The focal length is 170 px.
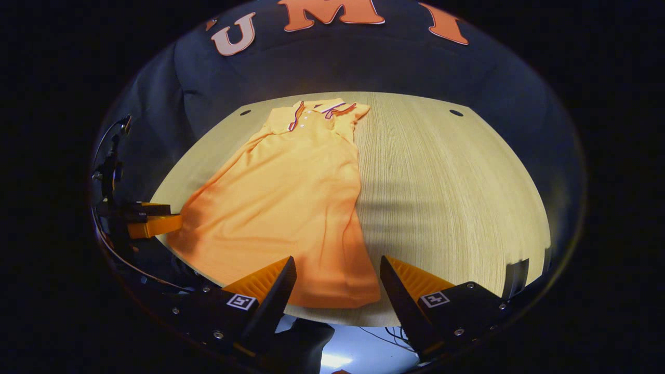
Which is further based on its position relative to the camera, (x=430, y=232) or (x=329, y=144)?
(x=329, y=144)

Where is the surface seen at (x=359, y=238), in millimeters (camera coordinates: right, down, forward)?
(31, 63, 188)

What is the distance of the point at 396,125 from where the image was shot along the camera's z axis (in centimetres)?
34.9

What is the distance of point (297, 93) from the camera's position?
0.590 metres

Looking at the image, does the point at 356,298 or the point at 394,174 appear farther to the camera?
the point at 394,174

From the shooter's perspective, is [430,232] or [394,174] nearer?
[430,232]

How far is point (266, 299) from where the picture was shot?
0.073 metres

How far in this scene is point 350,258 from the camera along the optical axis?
172 millimetres

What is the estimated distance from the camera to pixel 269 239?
197 millimetres

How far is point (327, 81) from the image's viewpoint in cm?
52.2

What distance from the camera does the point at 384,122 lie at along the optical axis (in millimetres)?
361

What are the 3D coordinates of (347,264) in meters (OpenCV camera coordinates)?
(0.016, 0.092, 0.168)

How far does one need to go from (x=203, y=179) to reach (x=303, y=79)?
558 millimetres

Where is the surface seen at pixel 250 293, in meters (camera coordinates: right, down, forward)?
(-0.053, 0.073, 0.077)

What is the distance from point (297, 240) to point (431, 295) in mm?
163

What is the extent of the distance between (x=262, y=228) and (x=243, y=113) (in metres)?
0.622

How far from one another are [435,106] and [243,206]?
0.658 meters

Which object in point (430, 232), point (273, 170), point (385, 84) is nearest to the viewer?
point (430, 232)

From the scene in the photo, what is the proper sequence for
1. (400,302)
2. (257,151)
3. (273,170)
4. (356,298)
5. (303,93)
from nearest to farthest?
1. (400,302)
2. (356,298)
3. (273,170)
4. (257,151)
5. (303,93)

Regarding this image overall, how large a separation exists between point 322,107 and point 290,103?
0.625ft

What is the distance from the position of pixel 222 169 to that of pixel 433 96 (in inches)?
30.35

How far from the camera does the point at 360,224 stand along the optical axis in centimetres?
20.2

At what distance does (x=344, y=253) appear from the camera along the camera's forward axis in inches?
6.96
